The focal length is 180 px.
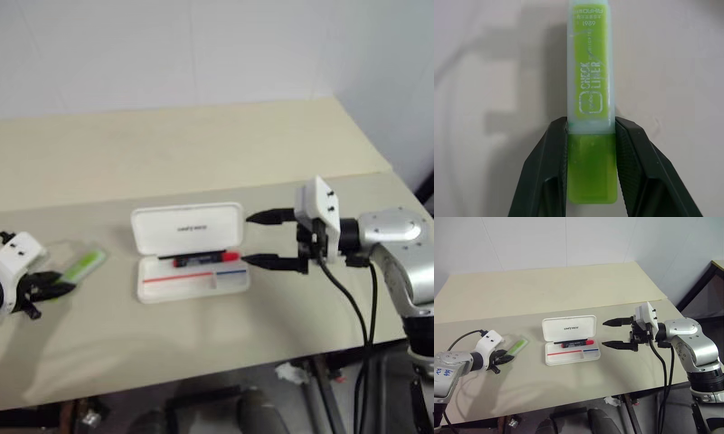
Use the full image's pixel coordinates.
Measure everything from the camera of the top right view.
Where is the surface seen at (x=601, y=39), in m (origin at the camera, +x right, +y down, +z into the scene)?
(0.011, -0.035, 0.090)

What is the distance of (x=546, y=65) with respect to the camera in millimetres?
110

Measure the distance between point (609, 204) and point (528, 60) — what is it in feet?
0.315

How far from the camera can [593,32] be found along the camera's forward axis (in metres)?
0.091

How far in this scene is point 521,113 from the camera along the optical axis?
111 millimetres

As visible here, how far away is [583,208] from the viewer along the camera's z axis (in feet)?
0.297

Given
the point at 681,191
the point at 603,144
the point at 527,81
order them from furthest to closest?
the point at 527,81
the point at 603,144
the point at 681,191

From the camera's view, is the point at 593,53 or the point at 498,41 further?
the point at 498,41

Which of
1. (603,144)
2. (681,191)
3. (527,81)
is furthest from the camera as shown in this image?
(527,81)

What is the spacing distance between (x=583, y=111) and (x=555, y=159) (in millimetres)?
31

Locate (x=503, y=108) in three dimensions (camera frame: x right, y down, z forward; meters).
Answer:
(-0.048, 0.000, 0.113)

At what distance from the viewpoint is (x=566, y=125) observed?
8.7 centimetres

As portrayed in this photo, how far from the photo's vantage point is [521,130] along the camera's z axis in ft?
0.357

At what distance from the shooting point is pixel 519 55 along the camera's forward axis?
0.118 metres

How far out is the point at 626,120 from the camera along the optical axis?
0.303ft

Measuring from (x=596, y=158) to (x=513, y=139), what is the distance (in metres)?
0.053

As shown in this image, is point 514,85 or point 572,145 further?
point 514,85

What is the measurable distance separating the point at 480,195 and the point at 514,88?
0.067m

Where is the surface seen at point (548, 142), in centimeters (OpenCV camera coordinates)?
(-1.2, 1.4, 7.2)

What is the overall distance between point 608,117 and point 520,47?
3.01 inches

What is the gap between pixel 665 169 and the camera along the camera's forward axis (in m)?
0.064

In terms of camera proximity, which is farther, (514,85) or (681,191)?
(514,85)

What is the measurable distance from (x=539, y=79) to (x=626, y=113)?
0.056 metres
